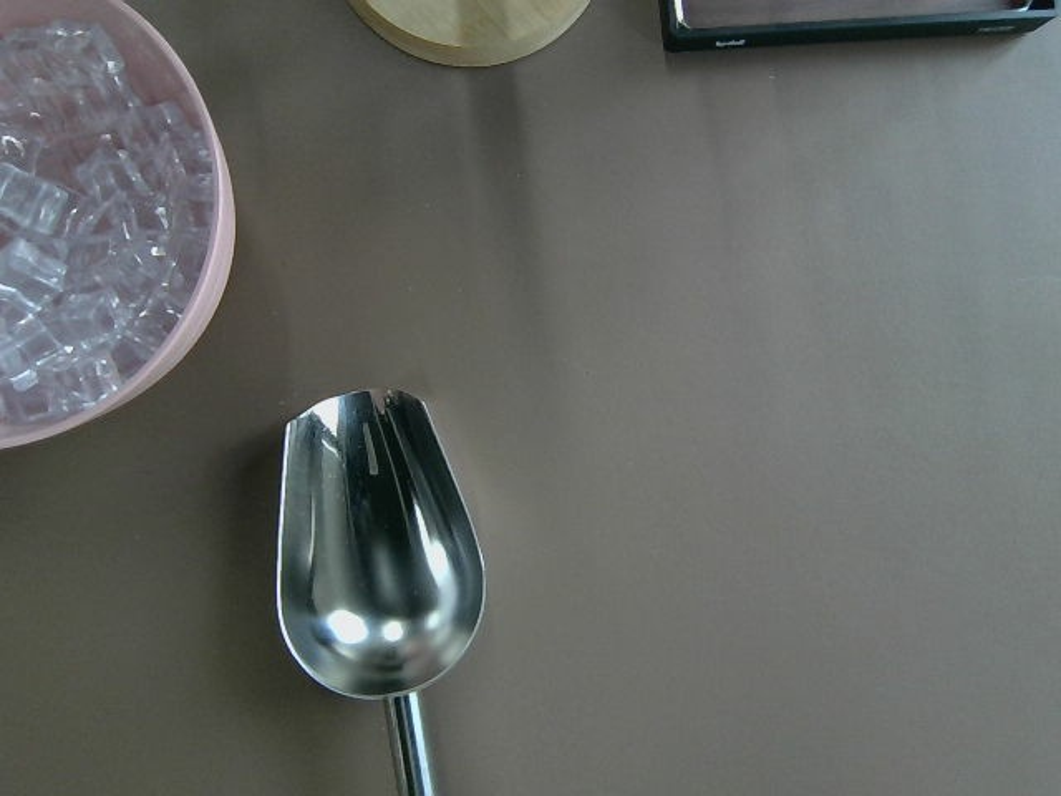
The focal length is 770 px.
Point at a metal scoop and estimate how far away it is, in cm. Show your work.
Location: (382, 559)
Edges: (277, 592), (483, 592)
Size in pixels = 483 - 277 = 206 px
Physical size: about 9.7 cm
Distance from the camera = focal length * physical size / size in pixels = 770 * 9.7 / 206 = 36.3 cm
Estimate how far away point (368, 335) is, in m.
0.40
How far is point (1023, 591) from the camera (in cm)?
41.4
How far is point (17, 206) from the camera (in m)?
0.34
